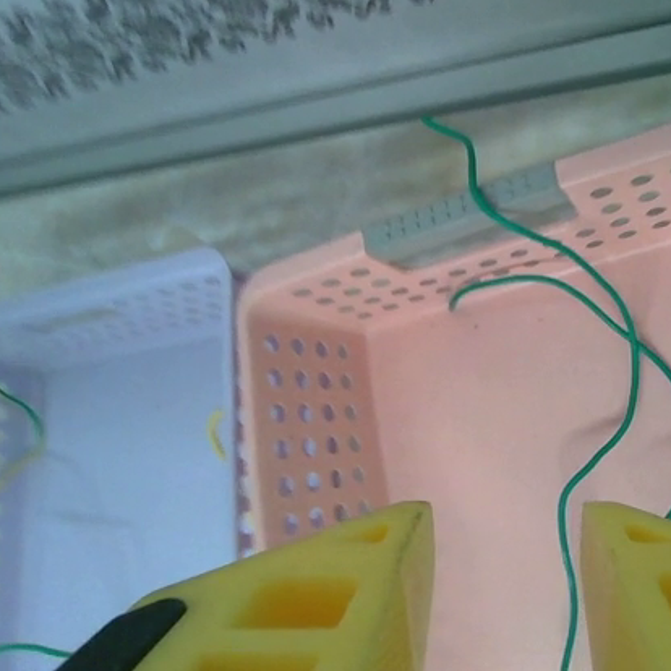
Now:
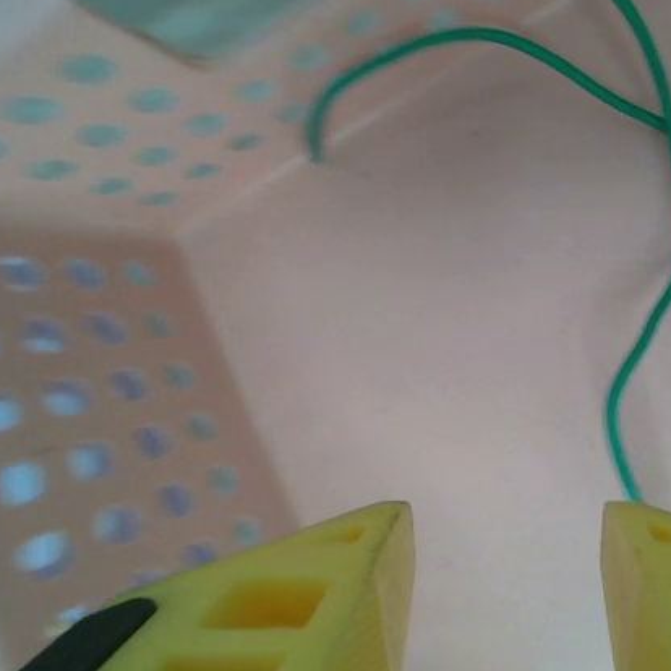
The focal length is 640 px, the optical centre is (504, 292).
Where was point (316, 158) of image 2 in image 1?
[450, 309]
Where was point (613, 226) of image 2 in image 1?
[598, 389]
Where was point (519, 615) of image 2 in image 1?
[497, 596]
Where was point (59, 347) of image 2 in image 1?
[304, 385]
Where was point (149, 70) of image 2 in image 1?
[384, 274]
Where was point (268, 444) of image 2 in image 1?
[385, 461]
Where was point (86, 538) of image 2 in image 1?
[299, 482]
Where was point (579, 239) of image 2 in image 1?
[578, 392]
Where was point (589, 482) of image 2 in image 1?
[553, 529]
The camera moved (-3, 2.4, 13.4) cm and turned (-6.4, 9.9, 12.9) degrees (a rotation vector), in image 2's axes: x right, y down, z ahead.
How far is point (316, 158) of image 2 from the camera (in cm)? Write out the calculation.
Match in image 1: (450, 309)
Lens distortion: small
With the camera's turn undone = (450, 309) rotated by (6.4, -9.9, -12.9) degrees = (334, 262)
Parallax in y = 262 - 158 = 104 px
Pixels from centre = 262 - 292 = -30 px
Depth = (focal length * move down - pixels from centre * move ahead) / parallax = (640 * 2.4 - (-30) * 13.4) / 104 = (1536 - (-402)) / 104 = 1938 / 104 = 18.6 cm
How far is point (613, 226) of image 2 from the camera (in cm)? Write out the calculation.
Match in image 1: (598, 389)
Lens distortion: small
With the camera's turn undone = (598, 389) rotated by (6.4, -9.9, -12.9) degrees = (498, 306)
Parallax in x = 498 - 613 = -115 px
Pixels from centre = 498 - 504 = -6 px
Depth = (focal length * move right - pixels from centre * move ahead) / parallax = (640 * (-3) - (-6) * 13.4) / (-115) = (-1920 - (-80.4)) / (-115) = -1839.6 / (-115) = 16.0 cm
